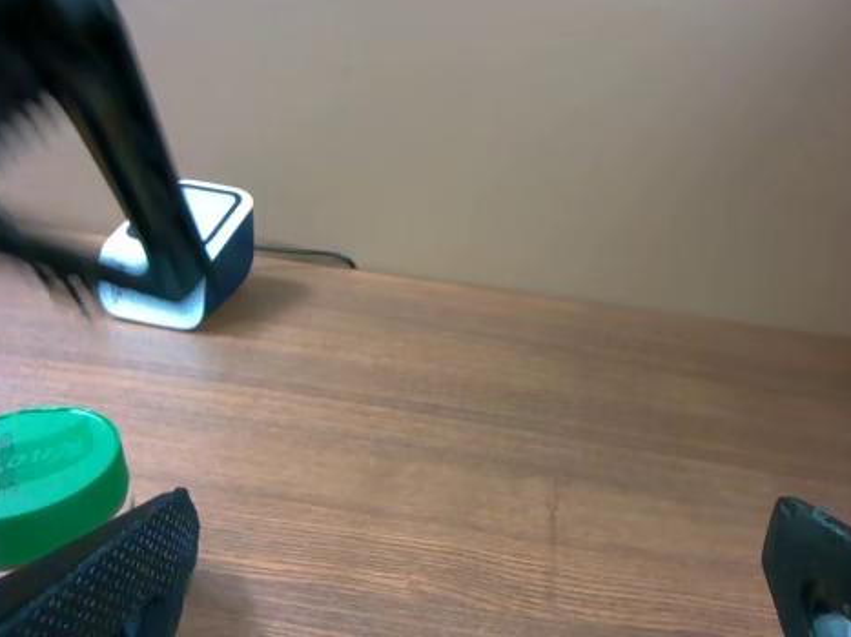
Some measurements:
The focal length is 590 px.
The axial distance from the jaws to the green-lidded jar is 3.7in.
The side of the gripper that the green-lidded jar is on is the left.
